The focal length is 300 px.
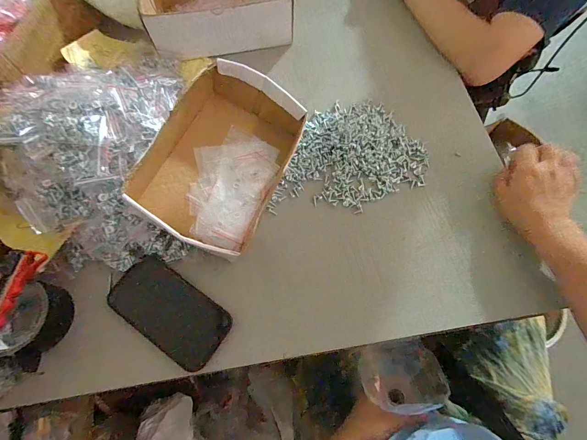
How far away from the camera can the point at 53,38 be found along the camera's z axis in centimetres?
50.6

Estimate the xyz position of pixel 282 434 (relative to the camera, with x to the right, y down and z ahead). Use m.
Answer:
(-0.024, 0.455, 0.643)

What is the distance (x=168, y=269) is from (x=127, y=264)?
0.187ft

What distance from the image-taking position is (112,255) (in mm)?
416

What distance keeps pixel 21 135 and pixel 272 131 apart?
328 mm

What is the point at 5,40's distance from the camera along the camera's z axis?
1.481 ft

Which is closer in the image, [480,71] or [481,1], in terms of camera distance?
[480,71]

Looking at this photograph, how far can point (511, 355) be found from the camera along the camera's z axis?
50.2cm

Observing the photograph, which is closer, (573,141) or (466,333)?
(466,333)

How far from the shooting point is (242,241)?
428 millimetres

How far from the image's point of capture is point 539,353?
0.500m

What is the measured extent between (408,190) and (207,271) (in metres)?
0.318

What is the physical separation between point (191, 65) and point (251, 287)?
1.436ft

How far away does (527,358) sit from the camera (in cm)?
49.5

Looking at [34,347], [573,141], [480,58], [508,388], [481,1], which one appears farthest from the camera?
[573,141]

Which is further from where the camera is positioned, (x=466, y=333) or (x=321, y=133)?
(x=466, y=333)

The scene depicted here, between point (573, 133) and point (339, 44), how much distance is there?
5.931ft

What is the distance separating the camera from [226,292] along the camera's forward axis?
1.360 ft

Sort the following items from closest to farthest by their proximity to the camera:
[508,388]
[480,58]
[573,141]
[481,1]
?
[508,388]
[480,58]
[481,1]
[573,141]

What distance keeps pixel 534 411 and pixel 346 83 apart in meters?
0.610

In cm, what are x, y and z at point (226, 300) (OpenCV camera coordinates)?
(-9.0, 10.9, 41.1)

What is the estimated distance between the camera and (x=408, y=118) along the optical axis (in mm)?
503

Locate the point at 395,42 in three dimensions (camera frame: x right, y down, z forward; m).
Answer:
(0.189, -0.330, 0.564)
